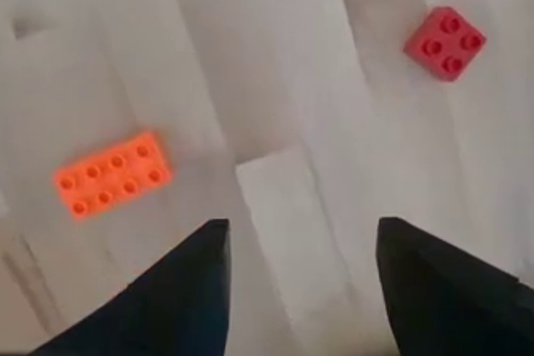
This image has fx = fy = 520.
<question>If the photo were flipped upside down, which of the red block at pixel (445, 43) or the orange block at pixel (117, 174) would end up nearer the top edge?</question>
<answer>the orange block</answer>
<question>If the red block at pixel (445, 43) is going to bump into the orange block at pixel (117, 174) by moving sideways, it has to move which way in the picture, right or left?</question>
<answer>left</answer>
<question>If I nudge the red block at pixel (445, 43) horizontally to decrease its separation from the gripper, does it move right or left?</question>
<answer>left</answer>
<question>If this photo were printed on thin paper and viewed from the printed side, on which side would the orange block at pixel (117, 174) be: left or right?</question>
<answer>left</answer>
